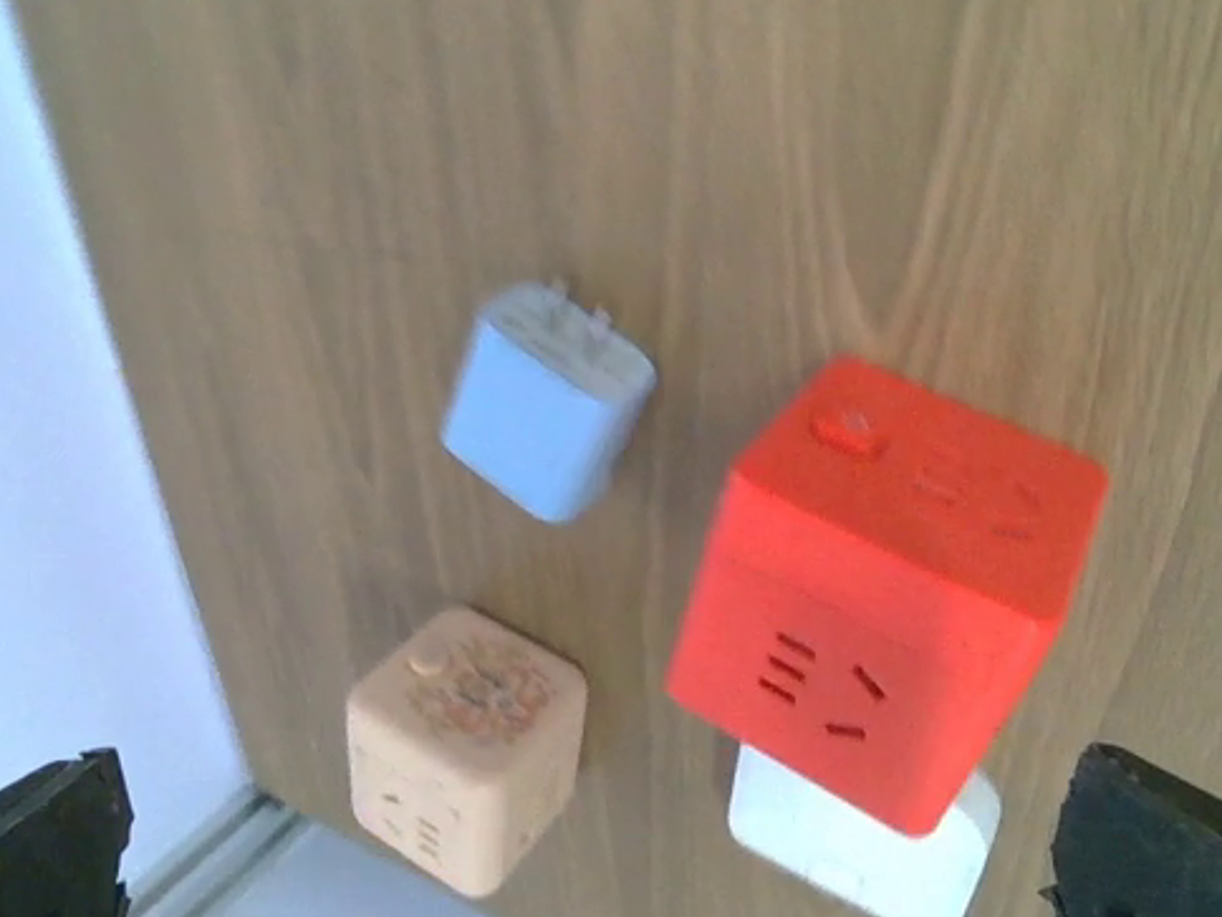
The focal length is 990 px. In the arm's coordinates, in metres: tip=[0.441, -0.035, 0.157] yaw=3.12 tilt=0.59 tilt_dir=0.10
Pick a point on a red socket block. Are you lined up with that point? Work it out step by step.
Red socket block: pixel (900, 536)
Spot straight below the gripper: (976, 335)
Error right in the image ~ 0.004 m
Error up in the image ~ -0.016 m
Image right, in the arm's axes = (cos(yaw), sin(yaw)) = (cos(3.12), sin(3.12)) = (-1.000, 0.022)
Image up, in the arm's axes = (-sin(yaw), cos(yaw)) = (-0.022, -1.000)
Move = error right * image right + error up * image up = 0.004 * (-1.000, 0.022) + (-0.016) * (-0.022, -1.000) = (-0.004, 0.016) m
New position = tip + move = (0.441, -0.035) + (-0.004, 0.016) = (0.437, -0.019) m
Distance to move = sqrt((-0.004)**2 + 0.016**2) = 0.016 m
Lined up (within 0.02 m)? 0.016 < 0.02, so yes
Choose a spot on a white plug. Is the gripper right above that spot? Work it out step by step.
White plug: pixel (905, 880)
Spot straight below the gripper: (976, 335)
Error right in the image ~ 0.011 m, ignoring height (the point only appears left of the landing spot because of the viewpoint)
Error up in the image ~ -0.141 m
Image right, in the arm's axes = (cos(yaw), sin(yaw)) = (cos(3.12), sin(3.12)) = (-1.000, 0.022)
Image up, in the arm's axes = (-sin(yaw), cos(yaw)) = (-0.022, -1.000)
Move = error right * image right + error up * image up = 0.011 * (-1.000, 0.022) + (-0.141) * (-0.022, -1.000) = (-0.008, 0.141) m
New position = tip + move = (0.441, -0.035) + (-0.008, 0.141) = (0.433, 0.106) m
Distance to move = sqrt((-0.008)**2 + 0.141**2) = 0.141 m
Lined up (within 0.02 m)? 0.141 >= 0.02, so no
